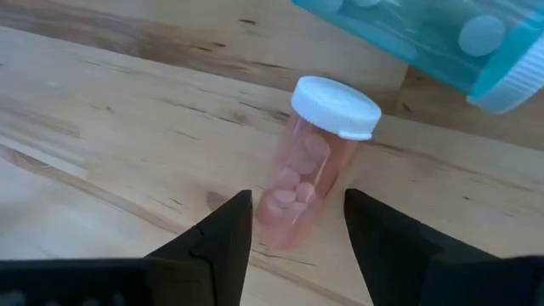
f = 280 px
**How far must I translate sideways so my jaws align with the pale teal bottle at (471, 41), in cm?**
3.4 centimeters to the right.

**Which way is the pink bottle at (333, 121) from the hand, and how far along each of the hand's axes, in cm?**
0.5 centimeters to the right; 3.7 centimeters up; 2.3 centimeters back.

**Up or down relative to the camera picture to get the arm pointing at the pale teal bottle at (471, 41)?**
Up.

